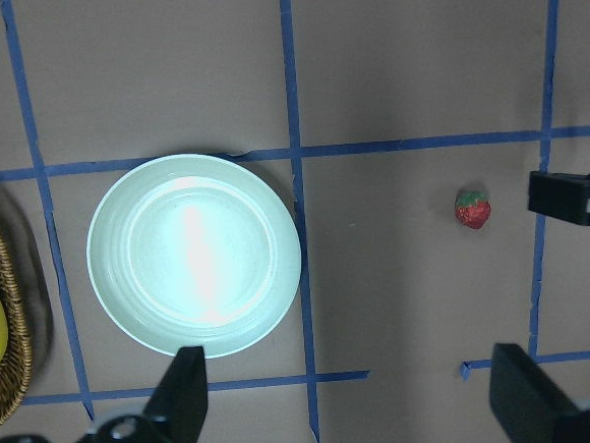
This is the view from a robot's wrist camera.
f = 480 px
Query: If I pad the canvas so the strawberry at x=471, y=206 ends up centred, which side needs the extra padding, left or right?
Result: Right
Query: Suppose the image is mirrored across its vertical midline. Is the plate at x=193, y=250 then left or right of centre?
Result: Right
